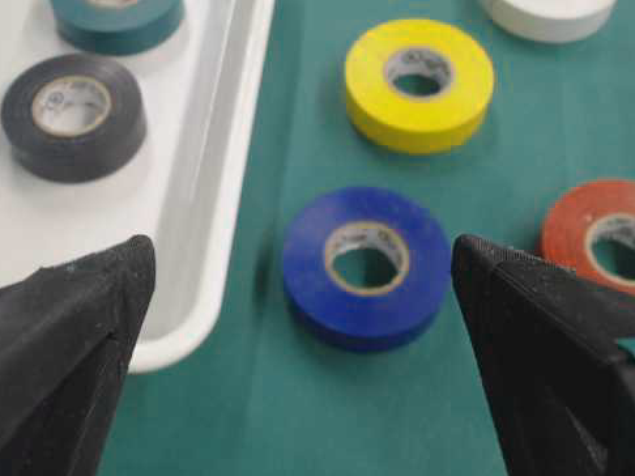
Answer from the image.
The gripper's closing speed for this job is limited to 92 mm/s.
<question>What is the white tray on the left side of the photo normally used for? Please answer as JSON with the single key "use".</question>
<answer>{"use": "holding or carrying items"}</answer>
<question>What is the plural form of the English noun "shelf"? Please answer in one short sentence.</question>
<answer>The plural form of "shelf" is "shelves".</answer>
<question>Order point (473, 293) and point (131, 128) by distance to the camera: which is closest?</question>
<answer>The closer one is point (473, 293).</answer>
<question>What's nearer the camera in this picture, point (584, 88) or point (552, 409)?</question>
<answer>Point (552, 409) is nearer.</answer>
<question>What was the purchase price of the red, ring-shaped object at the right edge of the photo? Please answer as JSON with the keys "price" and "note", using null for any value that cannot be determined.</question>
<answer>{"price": null, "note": "The price cannot be determined from the photo."}</answer>
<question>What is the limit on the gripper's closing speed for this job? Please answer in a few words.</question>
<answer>92 mm/s.</answer>
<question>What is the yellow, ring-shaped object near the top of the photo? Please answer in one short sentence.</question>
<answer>It is a roll of yellow tape.</answer>
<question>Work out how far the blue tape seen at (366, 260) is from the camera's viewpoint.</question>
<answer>381 mm, roughly.</answer>
